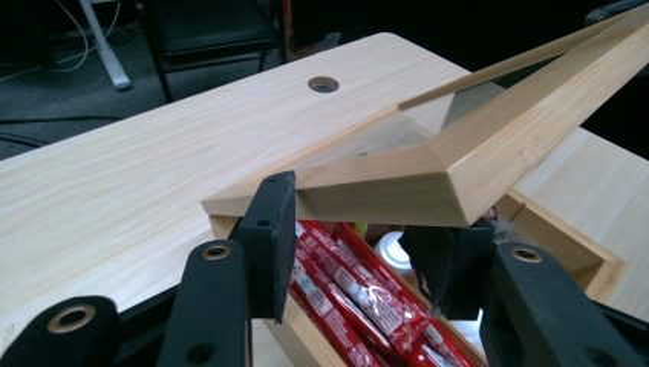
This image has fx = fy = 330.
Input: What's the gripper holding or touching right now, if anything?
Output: It appears to be touching the wooden lid of the box.
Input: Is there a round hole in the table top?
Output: Yes, there's a round hole in the table top.
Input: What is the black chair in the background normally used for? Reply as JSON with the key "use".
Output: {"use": "sitting on"}
Input: Which has the larger depth value, point [531, 280] or point [616, 289]?
Output: point [616, 289]
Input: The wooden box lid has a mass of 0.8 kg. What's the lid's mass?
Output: 0.8 kg
Input: Can you measure the red packets near [360, 298] to point [127, 60] in centimeters? Number only.
Output: 194.6
